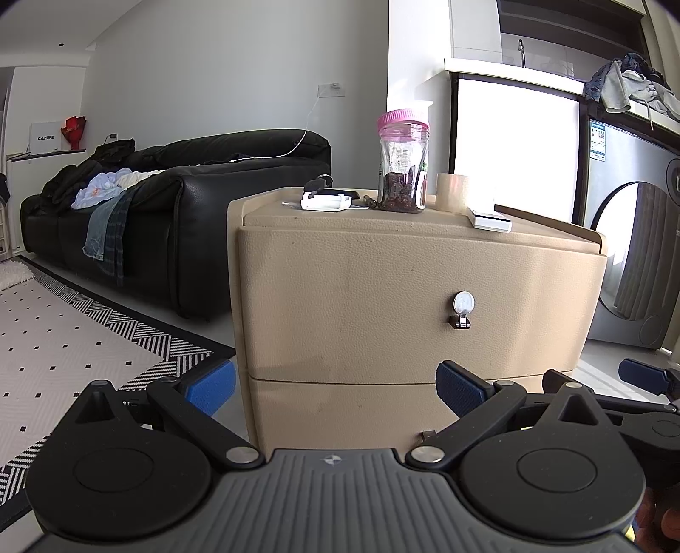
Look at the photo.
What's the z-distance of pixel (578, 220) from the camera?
824 mm or so.
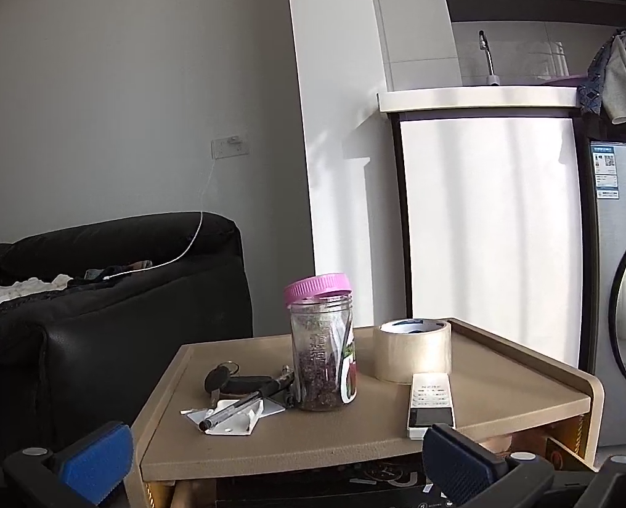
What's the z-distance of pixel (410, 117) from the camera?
1101 mm or so.
